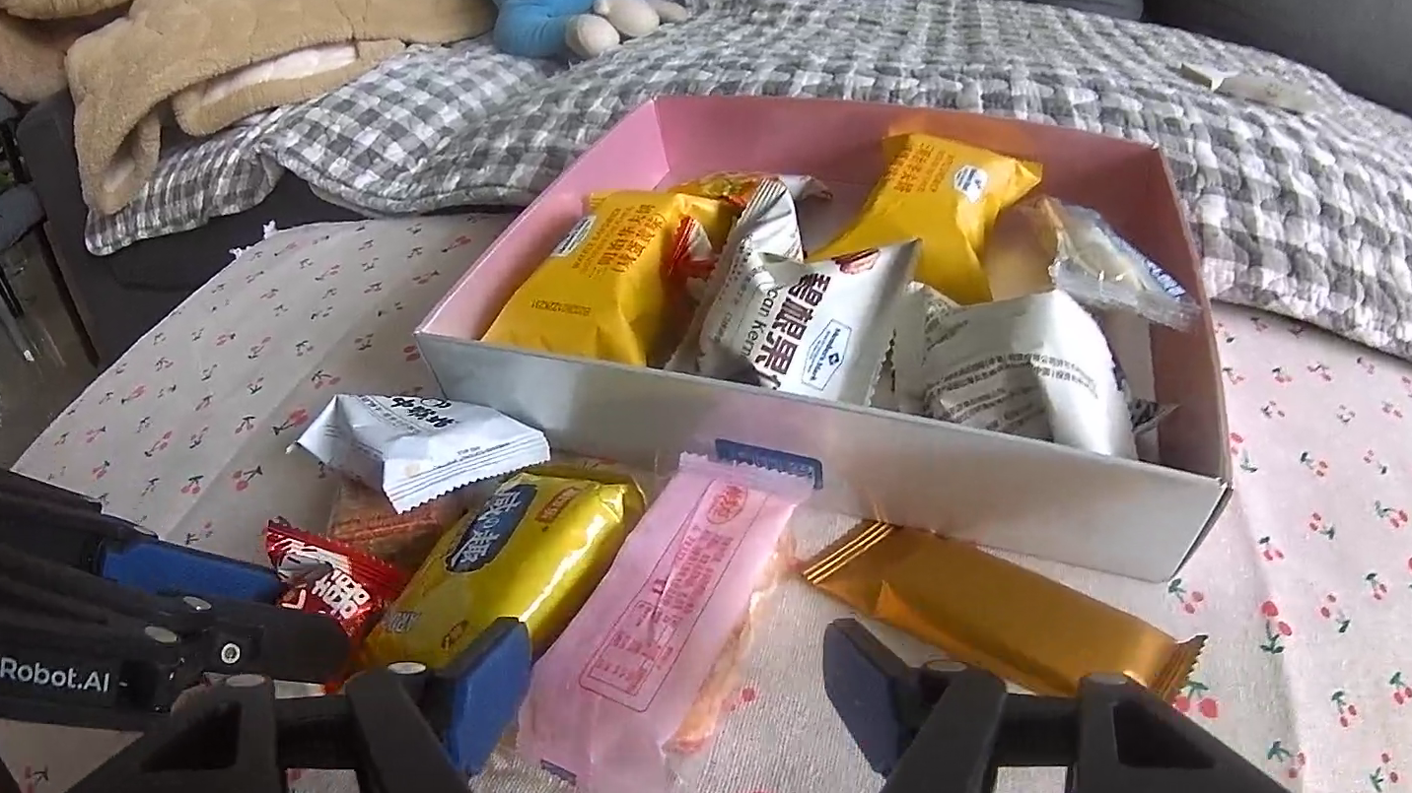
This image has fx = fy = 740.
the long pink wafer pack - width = 3.3 centimetres
